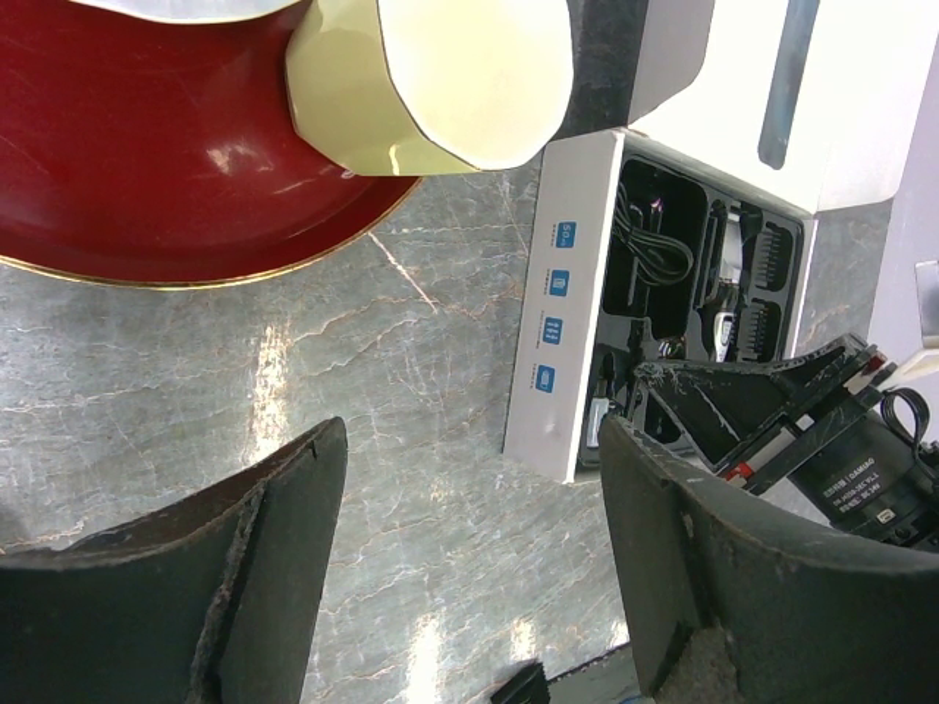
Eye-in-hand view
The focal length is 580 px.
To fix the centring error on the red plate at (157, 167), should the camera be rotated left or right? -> left
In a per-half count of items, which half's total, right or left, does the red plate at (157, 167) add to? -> left
